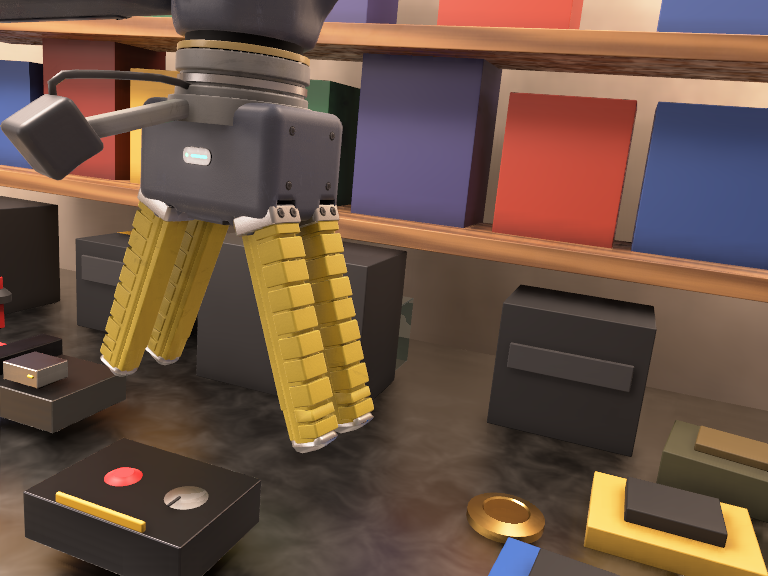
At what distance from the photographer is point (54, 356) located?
955mm

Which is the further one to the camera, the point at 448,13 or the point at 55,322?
the point at 55,322

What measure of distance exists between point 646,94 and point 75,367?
112.4cm

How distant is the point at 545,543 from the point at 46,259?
119.9 centimetres

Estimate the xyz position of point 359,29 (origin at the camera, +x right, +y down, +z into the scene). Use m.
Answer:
(-0.040, -0.421, 1.049)

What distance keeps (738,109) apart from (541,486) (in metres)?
0.625

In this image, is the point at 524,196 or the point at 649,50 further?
the point at 524,196

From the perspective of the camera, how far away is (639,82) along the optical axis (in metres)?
1.256

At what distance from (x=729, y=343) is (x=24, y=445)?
48.84 inches

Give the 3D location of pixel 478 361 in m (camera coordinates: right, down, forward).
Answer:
(0.194, 0.151, 1.320)

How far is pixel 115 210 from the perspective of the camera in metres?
1.780

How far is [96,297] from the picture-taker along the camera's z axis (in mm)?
1278

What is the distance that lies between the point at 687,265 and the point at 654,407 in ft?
1.077

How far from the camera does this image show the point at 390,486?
0.814 meters

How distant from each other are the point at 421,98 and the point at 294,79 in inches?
34.04

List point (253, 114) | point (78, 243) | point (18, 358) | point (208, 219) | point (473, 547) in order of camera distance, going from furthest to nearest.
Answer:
1. point (78, 243)
2. point (18, 358)
3. point (473, 547)
4. point (208, 219)
5. point (253, 114)

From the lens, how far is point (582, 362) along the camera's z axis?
95.1 cm

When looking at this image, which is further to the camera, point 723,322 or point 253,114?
point 723,322

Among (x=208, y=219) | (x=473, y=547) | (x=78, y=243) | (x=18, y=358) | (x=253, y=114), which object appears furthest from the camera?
(x=78, y=243)

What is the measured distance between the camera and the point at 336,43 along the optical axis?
3.501 ft

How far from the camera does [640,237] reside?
3.399ft

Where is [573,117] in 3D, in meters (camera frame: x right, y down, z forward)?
(0.306, -0.275, 1.040)

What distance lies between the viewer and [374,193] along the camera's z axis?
1187 mm
